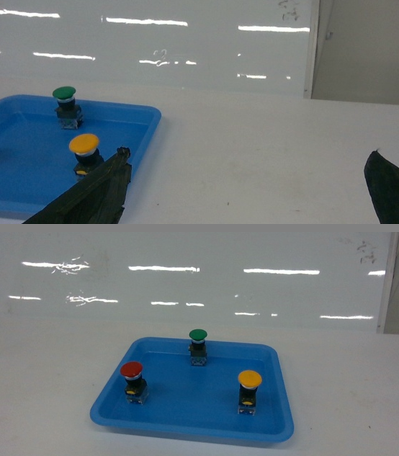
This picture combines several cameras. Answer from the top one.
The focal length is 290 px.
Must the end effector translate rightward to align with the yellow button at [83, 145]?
Nope

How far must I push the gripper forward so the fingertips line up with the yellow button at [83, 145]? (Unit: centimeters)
About 23.1 centimeters

